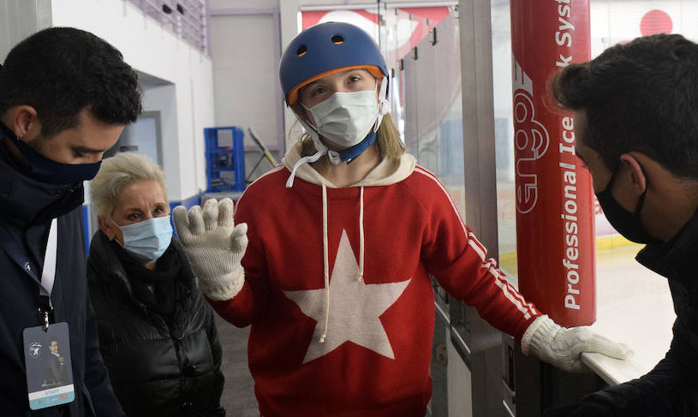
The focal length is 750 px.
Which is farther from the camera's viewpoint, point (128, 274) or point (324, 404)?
point (128, 274)

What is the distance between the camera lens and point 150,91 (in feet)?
32.1

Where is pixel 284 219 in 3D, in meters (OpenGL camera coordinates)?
(-0.15, -0.03, -1.70)

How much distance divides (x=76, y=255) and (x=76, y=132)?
320 mm

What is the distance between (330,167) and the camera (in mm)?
1772

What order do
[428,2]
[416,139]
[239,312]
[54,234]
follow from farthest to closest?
[428,2], [416,139], [239,312], [54,234]

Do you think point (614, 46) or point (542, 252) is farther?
point (542, 252)

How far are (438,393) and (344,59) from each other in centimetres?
231

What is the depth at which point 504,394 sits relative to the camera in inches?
85.0

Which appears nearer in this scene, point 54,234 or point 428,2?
point 54,234

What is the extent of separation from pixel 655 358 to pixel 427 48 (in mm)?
2076

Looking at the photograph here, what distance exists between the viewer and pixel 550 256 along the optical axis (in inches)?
70.1

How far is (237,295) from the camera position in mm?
1639

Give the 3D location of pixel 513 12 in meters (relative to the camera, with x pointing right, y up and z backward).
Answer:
(0.39, 0.46, -1.78)

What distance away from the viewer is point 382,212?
66.7 inches

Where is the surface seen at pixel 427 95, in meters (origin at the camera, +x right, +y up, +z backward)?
(0.37, 0.52, -3.49)

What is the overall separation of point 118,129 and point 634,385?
1.01m

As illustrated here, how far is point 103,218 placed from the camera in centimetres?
220

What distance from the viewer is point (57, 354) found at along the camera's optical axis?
130 cm

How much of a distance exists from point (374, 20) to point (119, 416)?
37.3 ft

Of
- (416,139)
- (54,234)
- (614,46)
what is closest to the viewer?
(614,46)

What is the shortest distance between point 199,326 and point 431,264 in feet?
2.62

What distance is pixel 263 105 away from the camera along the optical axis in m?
12.9
